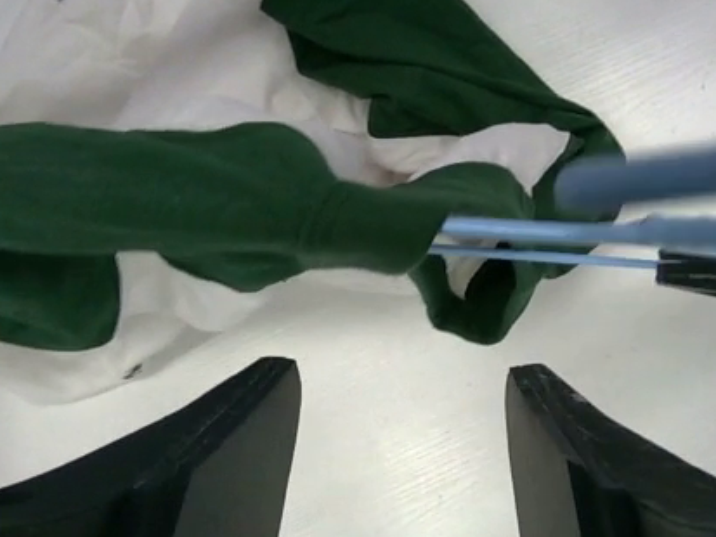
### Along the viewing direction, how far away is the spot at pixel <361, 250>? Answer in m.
0.194

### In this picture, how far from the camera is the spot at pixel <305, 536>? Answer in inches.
18.5

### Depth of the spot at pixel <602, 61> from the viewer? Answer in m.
0.438

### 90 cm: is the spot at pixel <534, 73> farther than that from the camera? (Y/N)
N

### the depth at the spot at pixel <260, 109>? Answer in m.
0.424

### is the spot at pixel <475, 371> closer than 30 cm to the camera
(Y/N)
N

